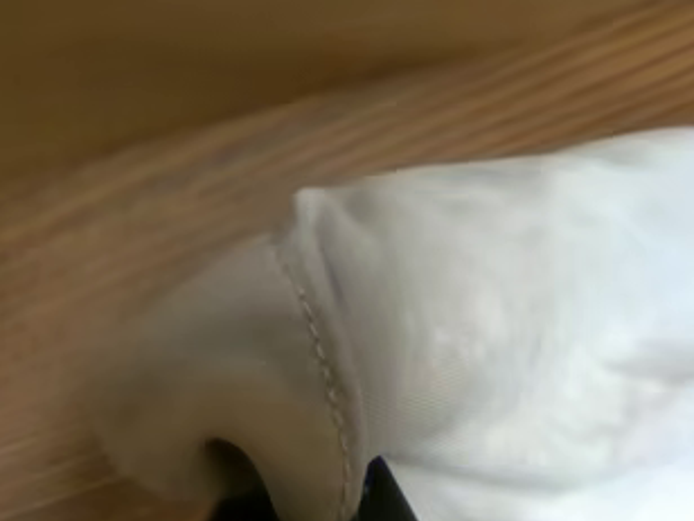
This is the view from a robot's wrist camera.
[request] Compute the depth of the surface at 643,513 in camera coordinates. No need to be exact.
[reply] 22 cm.
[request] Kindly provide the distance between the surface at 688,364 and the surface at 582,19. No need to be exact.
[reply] 15 cm.
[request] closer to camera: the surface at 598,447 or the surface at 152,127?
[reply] The surface at 598,447.
